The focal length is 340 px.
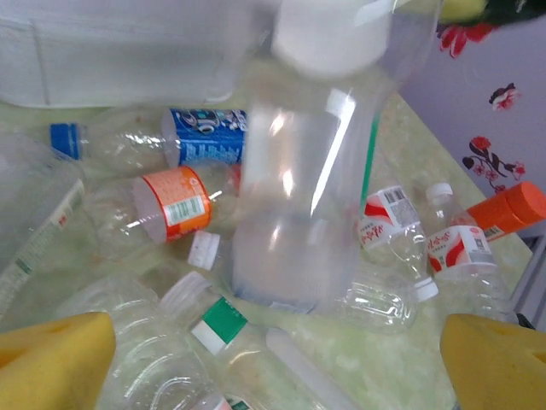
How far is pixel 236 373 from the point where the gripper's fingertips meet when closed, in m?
0.212

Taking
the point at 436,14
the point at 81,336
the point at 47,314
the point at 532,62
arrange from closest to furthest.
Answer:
the point at 81,336 < the point at 436,14 < the point at 47,314 < the point at 532,62

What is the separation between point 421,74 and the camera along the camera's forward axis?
2.071ft

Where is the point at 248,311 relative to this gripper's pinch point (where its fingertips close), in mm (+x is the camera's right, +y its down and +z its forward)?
(-23, 67, 208)

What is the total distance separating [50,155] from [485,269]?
459 millimetres

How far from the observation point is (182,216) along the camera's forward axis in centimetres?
26.4

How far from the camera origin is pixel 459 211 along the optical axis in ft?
1.379

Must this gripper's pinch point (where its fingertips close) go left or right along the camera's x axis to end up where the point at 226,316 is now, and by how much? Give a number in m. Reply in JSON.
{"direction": "left", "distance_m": 0.035}

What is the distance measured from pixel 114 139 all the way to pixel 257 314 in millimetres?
201

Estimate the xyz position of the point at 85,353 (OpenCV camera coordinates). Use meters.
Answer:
(-0.046, 0.037, 0.082)

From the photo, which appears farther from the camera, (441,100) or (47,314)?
(441,100)

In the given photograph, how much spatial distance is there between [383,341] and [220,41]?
0.343 meters

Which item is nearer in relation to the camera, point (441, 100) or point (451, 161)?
point (451, 161)

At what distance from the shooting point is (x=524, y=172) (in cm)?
57.4

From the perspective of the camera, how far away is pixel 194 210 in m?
0.270

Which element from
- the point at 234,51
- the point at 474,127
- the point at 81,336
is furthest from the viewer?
the point at 474,127

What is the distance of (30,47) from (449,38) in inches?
24.11

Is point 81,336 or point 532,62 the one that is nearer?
point 81,336

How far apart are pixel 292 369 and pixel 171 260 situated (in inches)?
5.65

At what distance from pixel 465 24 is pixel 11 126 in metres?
0.343

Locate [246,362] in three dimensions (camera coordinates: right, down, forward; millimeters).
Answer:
(-23, 133, 282)

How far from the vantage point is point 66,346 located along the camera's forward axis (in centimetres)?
7.5

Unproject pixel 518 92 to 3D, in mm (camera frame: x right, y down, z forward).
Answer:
(399, -182, 540)

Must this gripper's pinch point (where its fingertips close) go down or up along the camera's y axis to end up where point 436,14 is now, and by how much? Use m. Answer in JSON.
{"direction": "up", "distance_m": 0.106}

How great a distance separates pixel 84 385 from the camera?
0.269ft

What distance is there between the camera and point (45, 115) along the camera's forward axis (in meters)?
0.306

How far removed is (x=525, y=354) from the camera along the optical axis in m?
0.067
